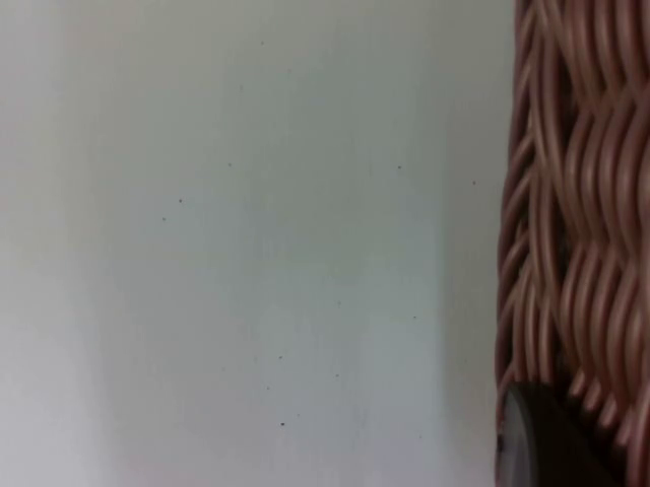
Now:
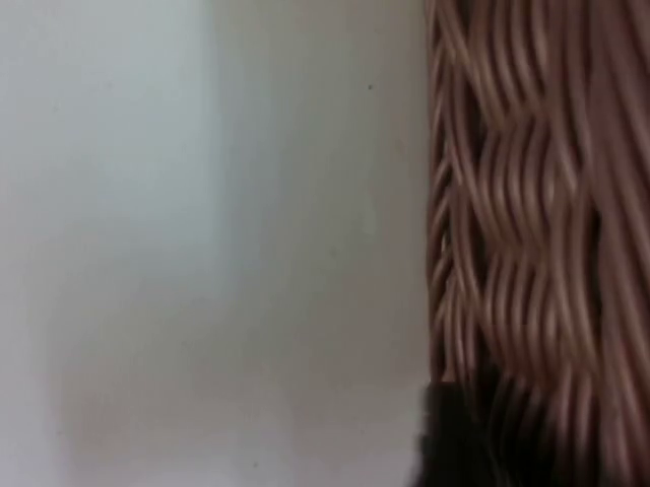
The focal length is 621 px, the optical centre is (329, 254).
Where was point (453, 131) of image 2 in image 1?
moved
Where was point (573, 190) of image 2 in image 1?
out of view
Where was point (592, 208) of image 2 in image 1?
out of view
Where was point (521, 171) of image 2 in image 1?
moved
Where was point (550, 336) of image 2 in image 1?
moved
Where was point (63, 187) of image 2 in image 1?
out of view
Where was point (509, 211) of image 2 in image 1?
moved
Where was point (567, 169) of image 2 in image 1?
out of view
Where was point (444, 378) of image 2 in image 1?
on the gripper
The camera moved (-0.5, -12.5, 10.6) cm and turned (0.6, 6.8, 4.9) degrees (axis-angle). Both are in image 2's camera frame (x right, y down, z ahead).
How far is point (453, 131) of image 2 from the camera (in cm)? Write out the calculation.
In image 1: it moved, so can't triangulate
Estimated depth ≈ 10.8 cm
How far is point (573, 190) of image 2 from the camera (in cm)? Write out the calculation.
In image 1: out of view, so can't triangulate
Estimated depth ≈ 7.9 cm
